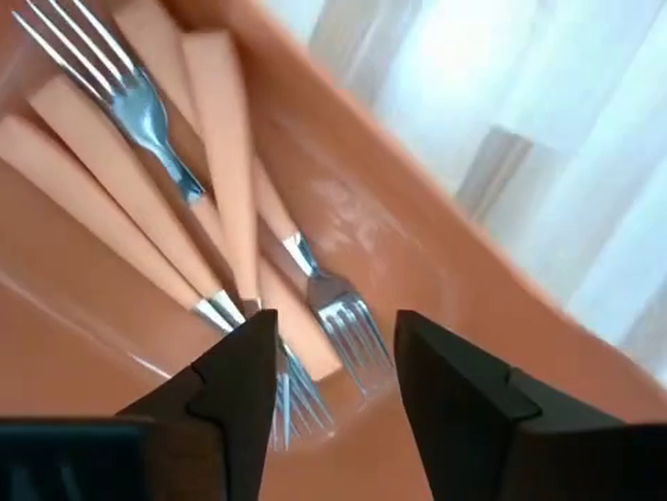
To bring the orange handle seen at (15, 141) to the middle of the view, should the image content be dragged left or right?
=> right
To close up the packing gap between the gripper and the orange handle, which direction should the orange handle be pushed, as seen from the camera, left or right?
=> right
